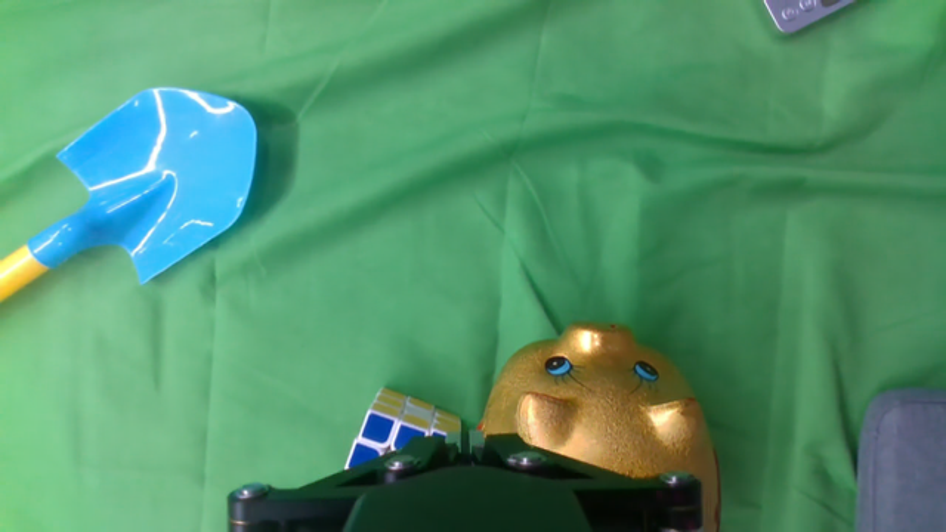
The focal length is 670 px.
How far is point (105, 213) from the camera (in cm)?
41.1
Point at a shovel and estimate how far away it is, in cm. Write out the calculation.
Location: (163, 160)
Edges: (77, 139), (166, 268)
Apparent size = sqrt((166 - 77)^2 + (268 - 139)^2) = 157 px
Actual size: about 9.5 cm
Depth = focal length * actual size / apparent size = 670 * 9.5 / 157 = 40.5 cm
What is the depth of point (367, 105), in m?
0.422
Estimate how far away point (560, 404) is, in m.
0.314
